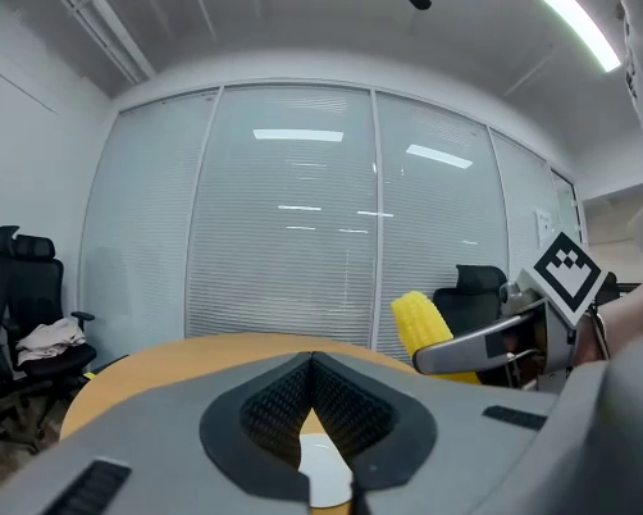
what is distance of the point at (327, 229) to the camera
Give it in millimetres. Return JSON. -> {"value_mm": 1021}
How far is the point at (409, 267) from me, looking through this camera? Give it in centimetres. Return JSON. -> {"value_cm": 103.5}
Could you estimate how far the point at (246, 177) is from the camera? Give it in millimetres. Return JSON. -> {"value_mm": 1011}
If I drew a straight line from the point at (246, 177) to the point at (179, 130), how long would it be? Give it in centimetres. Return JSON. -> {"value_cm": 69.1}
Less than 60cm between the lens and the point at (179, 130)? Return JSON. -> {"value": false}
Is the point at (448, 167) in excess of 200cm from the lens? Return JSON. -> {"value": false}
